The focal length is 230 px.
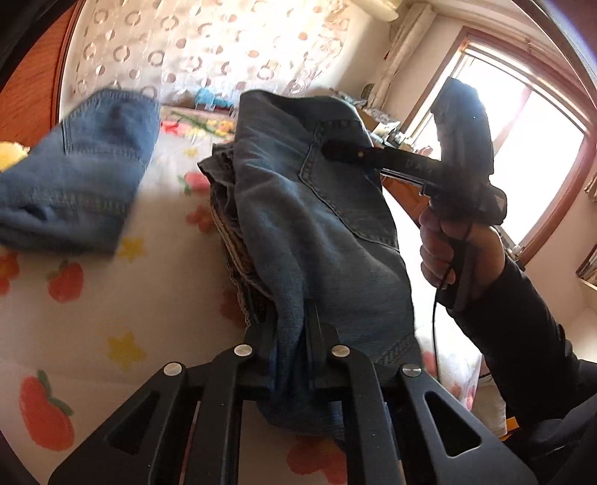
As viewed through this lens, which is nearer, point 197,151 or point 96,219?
point 96,219

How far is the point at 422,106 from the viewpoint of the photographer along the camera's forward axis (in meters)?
1.423

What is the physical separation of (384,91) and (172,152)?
2133 mm

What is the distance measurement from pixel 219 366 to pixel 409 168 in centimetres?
17.3

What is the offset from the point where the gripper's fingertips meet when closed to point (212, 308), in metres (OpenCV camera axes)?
(-0.056, 0.005, 0.021)

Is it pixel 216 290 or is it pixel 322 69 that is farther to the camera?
pixel 322 69

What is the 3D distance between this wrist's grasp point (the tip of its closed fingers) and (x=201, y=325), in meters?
0.062

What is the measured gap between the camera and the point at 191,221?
196 mm

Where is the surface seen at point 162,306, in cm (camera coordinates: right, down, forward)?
(-8.7, 3.7, 13.4)

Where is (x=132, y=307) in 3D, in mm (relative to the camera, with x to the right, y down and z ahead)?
(-106, 37, 123)

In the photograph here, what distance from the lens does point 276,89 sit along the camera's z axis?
163.1 centimetres

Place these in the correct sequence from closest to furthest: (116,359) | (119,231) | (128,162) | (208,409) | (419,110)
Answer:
1. (208,409)
2. (116,359)
3. (119,231)
4. (128,162)
5. (419,110)

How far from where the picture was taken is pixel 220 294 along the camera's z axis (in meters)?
0.162

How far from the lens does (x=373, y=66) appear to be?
5.414ft

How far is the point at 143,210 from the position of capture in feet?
0.580

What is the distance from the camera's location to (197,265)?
17.0 centimetres

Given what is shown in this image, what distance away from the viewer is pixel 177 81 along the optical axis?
1.256 m

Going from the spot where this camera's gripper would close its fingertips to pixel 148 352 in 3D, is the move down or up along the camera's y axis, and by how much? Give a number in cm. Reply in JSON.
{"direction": "down", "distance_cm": 2.6}

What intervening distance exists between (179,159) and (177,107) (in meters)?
1.750

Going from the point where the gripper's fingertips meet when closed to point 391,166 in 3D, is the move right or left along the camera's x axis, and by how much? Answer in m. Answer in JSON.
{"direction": "right", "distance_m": 0.077}

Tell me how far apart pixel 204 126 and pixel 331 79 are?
1474 millimetres

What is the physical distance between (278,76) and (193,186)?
1.918 meters

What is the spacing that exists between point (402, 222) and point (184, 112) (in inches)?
47.92

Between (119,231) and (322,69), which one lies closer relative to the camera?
(119,231)

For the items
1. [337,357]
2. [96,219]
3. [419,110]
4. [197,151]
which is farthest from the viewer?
[419,110]

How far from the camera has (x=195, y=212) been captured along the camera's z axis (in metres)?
0.205

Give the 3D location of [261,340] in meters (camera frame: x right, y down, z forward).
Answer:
(-0.012, 0.034, 0.084)
